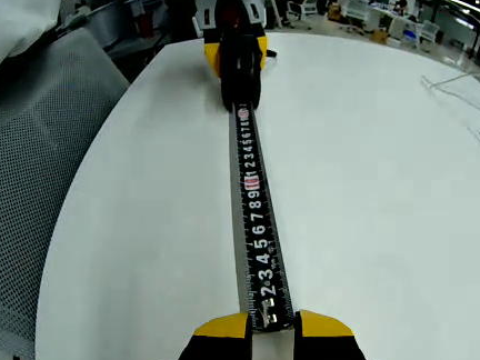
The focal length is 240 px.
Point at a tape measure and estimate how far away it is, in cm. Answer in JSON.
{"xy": [267, 286], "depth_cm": 12.7}
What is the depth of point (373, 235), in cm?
16.3
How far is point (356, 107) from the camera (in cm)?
26.6
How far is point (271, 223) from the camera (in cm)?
15.7
